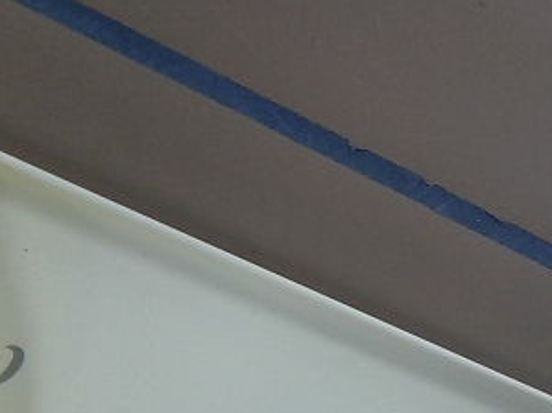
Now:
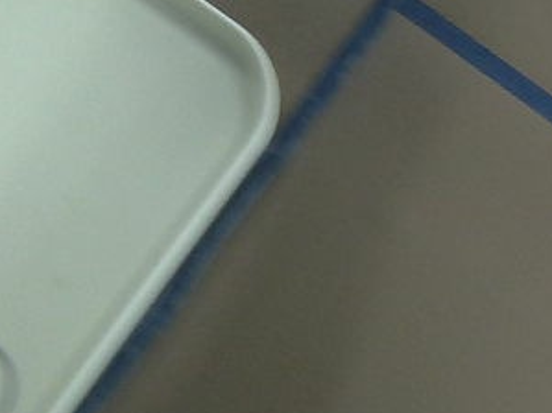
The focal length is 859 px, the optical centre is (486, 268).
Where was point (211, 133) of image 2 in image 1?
out of view
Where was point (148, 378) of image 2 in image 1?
out of view
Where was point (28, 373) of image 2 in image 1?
out of view
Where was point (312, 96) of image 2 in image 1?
out of view
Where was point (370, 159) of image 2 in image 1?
out of view
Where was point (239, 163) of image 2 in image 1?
out of view
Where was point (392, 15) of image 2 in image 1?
out of view
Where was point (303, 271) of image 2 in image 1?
out of view
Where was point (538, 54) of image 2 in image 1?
out of view
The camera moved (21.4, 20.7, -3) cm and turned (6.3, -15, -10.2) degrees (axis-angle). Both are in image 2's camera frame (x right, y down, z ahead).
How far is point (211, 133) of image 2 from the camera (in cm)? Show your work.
In image 1: out of view, so can't triangulate
Estimated depth ~ 34.6 cm
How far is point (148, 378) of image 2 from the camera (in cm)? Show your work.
In image 1: out of view, so can't triangulate
Estimated depth ~ 33.5 cm
